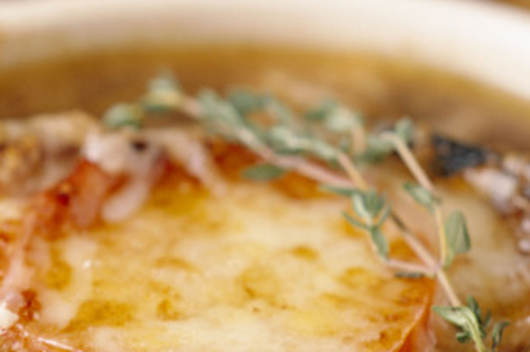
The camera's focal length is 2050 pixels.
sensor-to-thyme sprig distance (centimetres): 23
